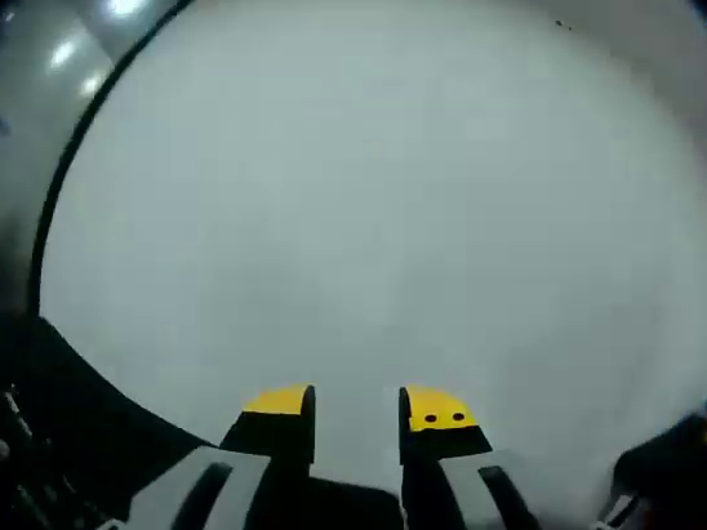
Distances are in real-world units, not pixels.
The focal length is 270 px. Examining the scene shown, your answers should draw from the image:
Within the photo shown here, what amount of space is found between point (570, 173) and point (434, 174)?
306 mm

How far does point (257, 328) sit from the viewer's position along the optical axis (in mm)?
401

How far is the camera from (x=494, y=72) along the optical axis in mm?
441

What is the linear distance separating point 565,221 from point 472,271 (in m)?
0.224

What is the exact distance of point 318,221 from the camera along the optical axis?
0.415 m

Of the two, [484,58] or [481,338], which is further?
[484,58]

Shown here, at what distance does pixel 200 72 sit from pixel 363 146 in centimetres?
51.3

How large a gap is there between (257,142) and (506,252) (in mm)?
472

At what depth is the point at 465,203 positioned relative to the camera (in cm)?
40.3

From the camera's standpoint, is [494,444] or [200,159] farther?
[200,159]

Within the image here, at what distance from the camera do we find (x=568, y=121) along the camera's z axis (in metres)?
0.410

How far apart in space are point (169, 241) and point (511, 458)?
55.0 centimetres

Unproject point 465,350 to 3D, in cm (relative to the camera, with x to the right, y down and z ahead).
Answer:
(16.9, 13.0, 37.5)

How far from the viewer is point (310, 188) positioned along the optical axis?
423mm

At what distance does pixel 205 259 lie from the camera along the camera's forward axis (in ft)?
1.373

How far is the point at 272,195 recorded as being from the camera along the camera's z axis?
0.426 meters

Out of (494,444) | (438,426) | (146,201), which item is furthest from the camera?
(146,201)

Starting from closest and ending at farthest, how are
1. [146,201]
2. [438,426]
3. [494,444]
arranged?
[438,426] → [494,444] → [146,201]

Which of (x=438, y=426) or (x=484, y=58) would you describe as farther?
(x=484, y=58)

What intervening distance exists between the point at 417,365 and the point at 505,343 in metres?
0.146

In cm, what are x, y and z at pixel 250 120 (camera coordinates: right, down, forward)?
(-20.2, -28.1, 45.2)

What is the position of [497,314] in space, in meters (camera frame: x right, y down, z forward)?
(0.222, 0.077, 0.377)

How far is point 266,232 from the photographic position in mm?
418
